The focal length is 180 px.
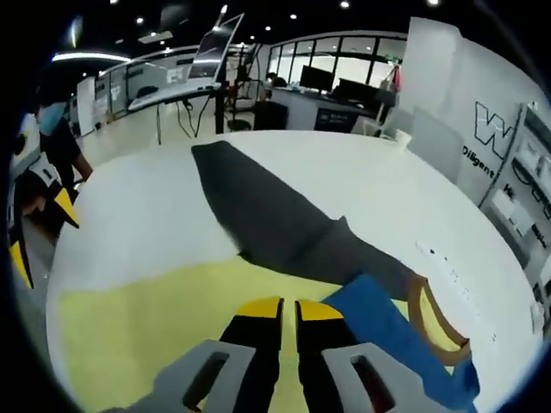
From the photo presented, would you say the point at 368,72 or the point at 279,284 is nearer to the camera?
the point at 279,284

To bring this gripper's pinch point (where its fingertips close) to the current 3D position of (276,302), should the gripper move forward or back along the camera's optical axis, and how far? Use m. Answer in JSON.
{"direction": "back", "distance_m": 0.028}

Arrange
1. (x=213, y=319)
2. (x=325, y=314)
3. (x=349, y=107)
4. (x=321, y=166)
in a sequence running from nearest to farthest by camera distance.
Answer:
(x=325, y=314)
(x=213, y=319)
(x=321, y=166)
(x=349, y=107)

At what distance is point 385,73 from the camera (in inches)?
83.58

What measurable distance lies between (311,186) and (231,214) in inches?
5.47

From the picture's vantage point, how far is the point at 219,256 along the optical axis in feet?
0.564

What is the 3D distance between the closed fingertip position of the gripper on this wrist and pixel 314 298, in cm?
3.5

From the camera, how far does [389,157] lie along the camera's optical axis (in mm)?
501

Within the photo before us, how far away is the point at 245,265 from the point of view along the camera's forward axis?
167 mm

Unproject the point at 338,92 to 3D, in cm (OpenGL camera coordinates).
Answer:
(73.5, 171.7, -204.5)

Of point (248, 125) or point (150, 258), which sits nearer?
point (150, 258)

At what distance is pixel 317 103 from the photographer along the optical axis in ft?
5.427

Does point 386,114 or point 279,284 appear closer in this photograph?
point 279,284

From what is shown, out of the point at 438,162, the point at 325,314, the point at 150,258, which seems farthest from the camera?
the point at 438,162

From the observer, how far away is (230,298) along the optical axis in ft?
0.462

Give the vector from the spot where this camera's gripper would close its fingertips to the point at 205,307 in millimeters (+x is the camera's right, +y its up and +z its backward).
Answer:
(-80, -23, -3)

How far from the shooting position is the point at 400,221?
0.852 feet

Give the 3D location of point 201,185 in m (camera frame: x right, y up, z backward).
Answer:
(-0.128, 0.046, -0.254)

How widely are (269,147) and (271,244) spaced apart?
0.272 metres

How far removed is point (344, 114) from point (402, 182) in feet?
6.052

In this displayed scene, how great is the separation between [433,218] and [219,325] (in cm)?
40.8

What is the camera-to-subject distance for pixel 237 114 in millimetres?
3373

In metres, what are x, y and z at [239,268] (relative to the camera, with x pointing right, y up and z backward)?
(-0.044, -0.050, -0.163)

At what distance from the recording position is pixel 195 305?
129 millimetres

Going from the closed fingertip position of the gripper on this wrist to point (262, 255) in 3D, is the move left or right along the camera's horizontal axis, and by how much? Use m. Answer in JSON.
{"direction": "left", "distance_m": 0.035}

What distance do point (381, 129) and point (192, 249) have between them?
2386 mm

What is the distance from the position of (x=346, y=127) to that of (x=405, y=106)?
875 millimetres
